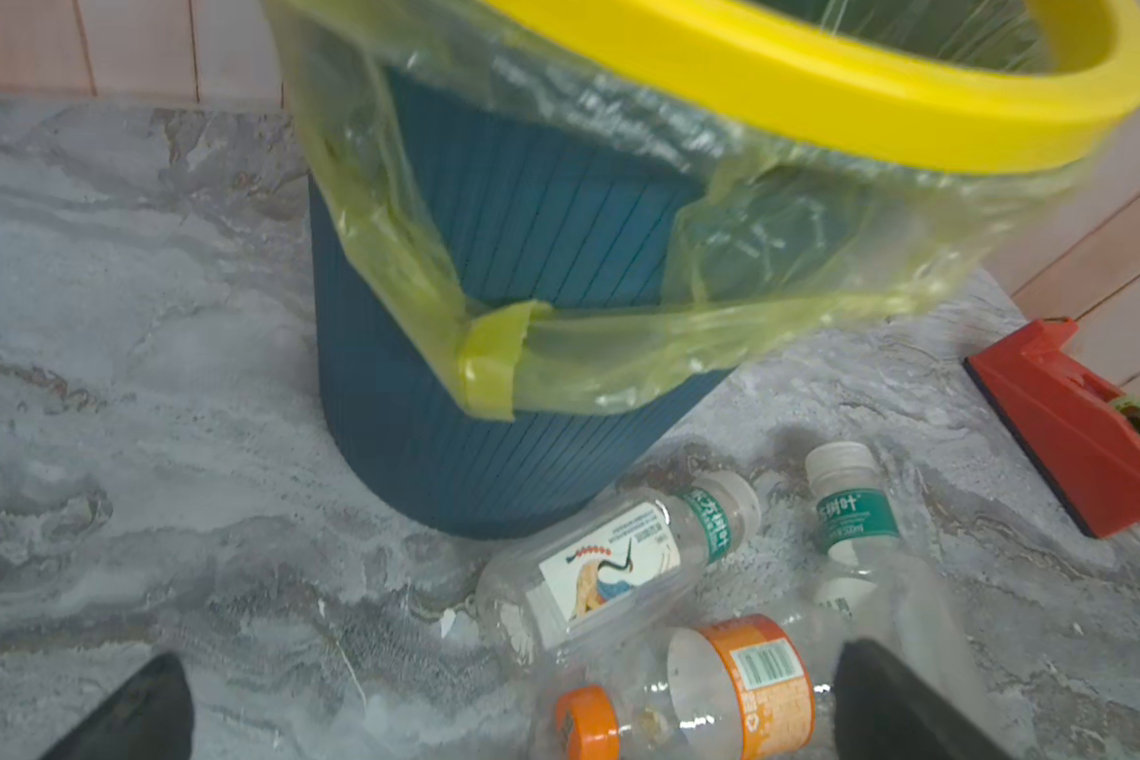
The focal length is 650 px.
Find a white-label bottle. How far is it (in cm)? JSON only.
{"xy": [567, 593], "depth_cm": 29.2}
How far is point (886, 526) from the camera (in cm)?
37.8
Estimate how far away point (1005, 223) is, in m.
0.14
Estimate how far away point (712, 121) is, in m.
0.11
